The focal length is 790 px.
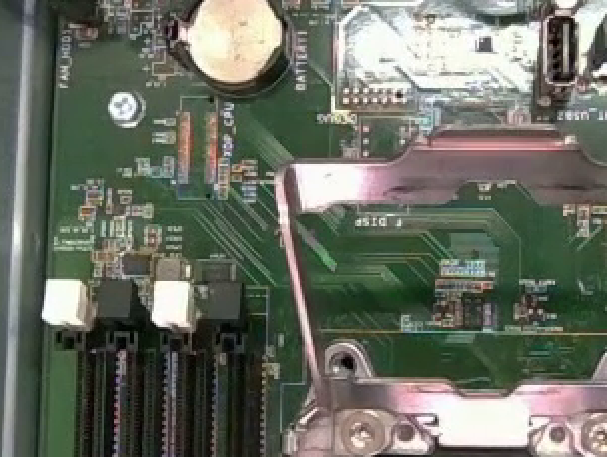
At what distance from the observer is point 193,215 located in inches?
6.68

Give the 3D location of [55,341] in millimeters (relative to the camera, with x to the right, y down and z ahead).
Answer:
(-47, 22, 160)

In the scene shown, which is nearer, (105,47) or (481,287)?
(481,287)

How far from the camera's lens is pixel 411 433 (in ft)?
0.500

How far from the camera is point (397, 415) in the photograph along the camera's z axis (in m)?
0.153

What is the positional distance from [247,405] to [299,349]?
0.015m

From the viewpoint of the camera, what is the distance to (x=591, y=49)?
0.513ft

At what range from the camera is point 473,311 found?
0.513 ft

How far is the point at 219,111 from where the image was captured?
0.560 feet

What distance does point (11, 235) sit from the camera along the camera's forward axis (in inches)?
6.61

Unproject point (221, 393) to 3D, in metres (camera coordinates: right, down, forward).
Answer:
(-0.016, 0.033, 0.162)

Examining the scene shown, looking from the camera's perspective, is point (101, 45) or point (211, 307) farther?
point (101, 45)

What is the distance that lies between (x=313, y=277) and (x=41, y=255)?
5.7 cm

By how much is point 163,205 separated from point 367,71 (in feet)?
0.166

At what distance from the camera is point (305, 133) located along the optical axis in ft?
0.546

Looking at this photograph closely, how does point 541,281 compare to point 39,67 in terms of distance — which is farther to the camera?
point 39,67

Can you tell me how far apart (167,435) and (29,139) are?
0.067 metres

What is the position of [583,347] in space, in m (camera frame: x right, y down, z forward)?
(0.056, 0.024, 0.151)

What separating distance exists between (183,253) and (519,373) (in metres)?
0.073

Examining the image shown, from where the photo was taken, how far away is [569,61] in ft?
0.485

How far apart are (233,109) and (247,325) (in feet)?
0.152
